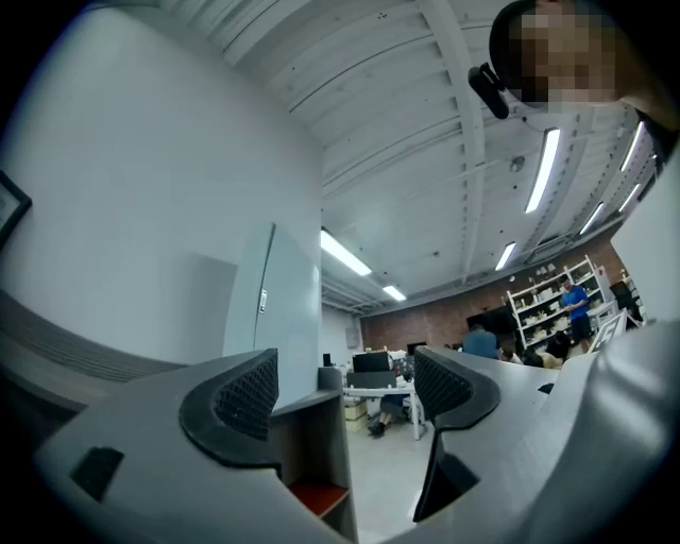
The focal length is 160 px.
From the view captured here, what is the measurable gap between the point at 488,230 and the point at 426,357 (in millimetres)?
3363

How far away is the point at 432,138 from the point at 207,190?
1708 millimetres

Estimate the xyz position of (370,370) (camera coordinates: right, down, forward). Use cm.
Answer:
(40.6, 148.7, 214.1)

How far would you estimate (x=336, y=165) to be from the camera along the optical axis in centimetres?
133.5

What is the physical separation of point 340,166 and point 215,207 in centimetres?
134.8

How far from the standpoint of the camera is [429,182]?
5.000 feet

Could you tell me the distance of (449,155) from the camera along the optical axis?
1226 mm

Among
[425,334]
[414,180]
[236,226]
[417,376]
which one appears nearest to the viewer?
[417,376]

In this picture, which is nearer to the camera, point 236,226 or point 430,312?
point 236,226

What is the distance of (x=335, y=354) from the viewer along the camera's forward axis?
3.753 m

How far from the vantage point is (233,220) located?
1.171 feet

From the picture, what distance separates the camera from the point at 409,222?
2104 mm

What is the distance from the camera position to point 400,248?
2638mm

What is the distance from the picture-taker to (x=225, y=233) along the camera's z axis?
0.331 metres

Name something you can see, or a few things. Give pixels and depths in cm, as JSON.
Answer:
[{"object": "panel", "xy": [282, 309], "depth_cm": 26.2}]

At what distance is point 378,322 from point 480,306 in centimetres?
314.8

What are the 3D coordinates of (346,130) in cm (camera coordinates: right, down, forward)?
(3.2, -113.7, 105.5)

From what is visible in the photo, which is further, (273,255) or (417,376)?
(273,255)
